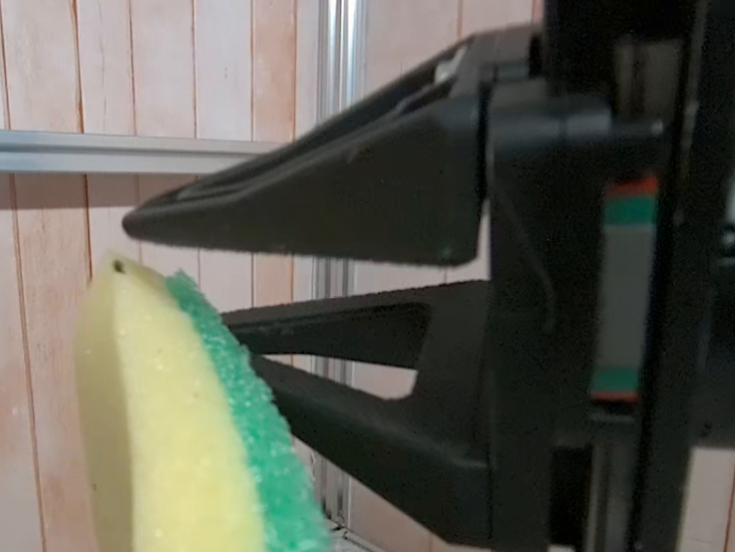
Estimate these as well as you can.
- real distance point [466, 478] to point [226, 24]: 63.4 cm
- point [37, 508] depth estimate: 54.8 cm
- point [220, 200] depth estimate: 10.9 cm
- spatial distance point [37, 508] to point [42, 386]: 10.4 cm
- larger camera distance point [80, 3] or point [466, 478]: Point [80, 3]
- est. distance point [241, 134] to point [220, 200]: 59.7 cm
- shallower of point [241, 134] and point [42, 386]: Point [42, 386]
